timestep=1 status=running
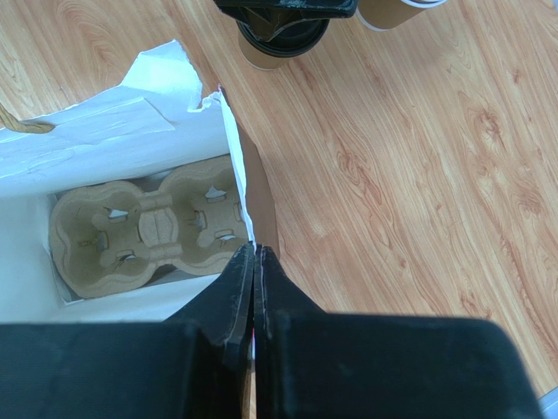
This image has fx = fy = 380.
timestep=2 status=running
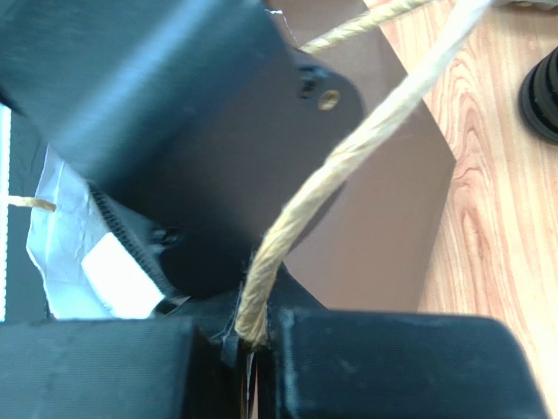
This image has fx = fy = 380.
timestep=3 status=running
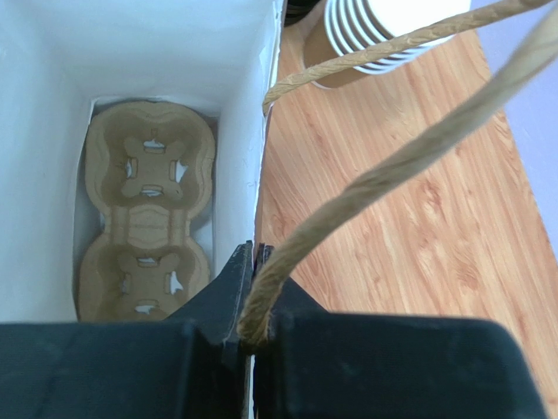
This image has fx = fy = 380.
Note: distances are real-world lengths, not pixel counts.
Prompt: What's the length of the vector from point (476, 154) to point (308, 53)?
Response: Approx. 26.1 centimetres

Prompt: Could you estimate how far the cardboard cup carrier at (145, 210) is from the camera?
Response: Approx. 28.4 centimetres

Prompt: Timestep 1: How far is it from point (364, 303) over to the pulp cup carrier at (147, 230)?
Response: Approx. 27.5 centimetres

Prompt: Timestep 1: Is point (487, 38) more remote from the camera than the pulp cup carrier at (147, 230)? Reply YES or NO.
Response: YES

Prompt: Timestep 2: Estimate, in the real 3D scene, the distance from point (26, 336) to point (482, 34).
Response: Approx. 48.2 centimetres

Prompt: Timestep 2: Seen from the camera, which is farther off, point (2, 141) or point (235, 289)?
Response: Point (2, 141)

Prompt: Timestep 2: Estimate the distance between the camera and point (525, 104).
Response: Approx. 36.8 centimetres

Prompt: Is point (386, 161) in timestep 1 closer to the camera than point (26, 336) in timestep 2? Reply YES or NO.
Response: NO

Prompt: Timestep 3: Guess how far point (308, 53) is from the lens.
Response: Approx. 39.4 centimetres

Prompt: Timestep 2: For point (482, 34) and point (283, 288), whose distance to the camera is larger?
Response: Point (482, 34)

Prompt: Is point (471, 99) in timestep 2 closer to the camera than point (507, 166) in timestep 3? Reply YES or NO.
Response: YES

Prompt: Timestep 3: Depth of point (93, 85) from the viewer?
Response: Approx. 27.2 centimetres

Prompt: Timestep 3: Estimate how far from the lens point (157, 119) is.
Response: Approx. 29.0 centimetres

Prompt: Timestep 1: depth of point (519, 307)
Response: Approx. 52.1 centimetres

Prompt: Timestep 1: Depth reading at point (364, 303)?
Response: Approx. 47.5 centimetres

